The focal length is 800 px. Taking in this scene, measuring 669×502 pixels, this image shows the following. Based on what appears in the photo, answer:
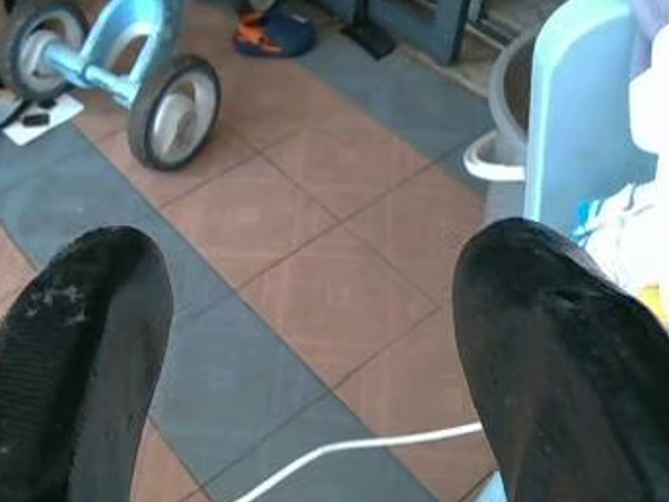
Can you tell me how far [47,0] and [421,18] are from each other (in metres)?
0.587

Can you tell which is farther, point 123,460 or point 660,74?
point 660,74

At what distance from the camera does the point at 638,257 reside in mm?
314

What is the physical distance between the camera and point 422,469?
90.7 centimetres

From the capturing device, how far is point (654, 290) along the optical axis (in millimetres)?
301

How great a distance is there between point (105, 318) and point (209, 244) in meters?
1.016

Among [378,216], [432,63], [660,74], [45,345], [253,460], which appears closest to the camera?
[45,345]

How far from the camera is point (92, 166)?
3.786 feet

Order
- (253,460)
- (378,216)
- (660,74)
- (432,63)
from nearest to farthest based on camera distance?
(660,74), (253,460), (378,216), (432,63)

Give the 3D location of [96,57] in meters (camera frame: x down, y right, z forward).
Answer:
(-0.291, -0.358, 1.152)

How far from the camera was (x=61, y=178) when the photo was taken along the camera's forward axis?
3.730 ft

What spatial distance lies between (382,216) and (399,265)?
8.3 centimetres

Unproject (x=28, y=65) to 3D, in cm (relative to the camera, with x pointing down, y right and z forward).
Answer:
(-28.3, -46.6, 115.6)

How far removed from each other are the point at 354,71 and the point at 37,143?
0.517 meters

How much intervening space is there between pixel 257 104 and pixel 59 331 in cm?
119.7

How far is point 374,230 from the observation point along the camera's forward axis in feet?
3.604

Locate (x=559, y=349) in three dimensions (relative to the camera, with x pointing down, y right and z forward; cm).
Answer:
(0.9, 2.0, 7.3)

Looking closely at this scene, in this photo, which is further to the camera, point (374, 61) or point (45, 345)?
point (374, 61)

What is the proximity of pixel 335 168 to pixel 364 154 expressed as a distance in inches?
2.03

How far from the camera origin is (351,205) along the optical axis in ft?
3.682

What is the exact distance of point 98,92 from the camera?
1.246 meters

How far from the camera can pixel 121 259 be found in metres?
0.081

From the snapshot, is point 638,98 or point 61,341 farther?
point 638,98
